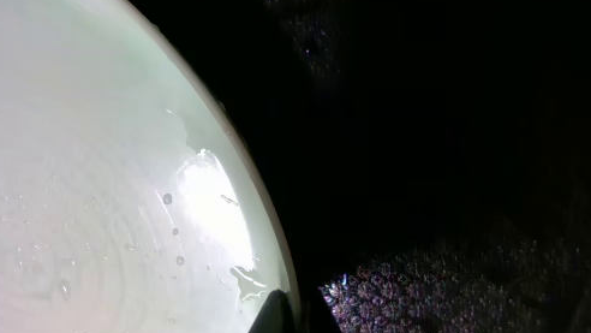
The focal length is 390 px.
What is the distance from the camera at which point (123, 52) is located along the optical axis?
92 millimetres

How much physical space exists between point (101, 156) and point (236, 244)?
0.042 m

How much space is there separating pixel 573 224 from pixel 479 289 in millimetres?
25

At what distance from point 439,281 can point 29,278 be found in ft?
0.400

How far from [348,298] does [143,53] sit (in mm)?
81

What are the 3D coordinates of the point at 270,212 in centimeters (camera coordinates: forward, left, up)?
(9.9, 0.6, -1.2)

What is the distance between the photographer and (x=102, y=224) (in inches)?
4.22

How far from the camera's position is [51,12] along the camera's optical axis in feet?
0.304

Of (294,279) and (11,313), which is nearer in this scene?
(294,279)

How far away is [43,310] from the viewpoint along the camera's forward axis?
0.122 metres

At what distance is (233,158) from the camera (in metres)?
0.094

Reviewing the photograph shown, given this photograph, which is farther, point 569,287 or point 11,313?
point 11,313

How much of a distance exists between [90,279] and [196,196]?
47 millimetres

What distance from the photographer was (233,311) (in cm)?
10.8

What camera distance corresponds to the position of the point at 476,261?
0.303 ft

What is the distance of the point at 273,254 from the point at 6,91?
8.2 cm

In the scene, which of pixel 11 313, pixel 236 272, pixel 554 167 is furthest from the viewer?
pixel 11 313

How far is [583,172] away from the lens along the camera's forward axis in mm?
81

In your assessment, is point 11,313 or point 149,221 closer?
point 149,221

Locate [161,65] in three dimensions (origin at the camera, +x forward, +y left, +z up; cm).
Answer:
(9.2, 3.2, 2.4)

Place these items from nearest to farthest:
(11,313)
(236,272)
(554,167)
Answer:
1. (554,167)
2. (236,272)
3. (11,313)

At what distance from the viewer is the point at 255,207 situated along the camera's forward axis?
3.84 inches

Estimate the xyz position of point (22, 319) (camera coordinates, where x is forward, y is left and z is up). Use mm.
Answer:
(126, 92, -51)
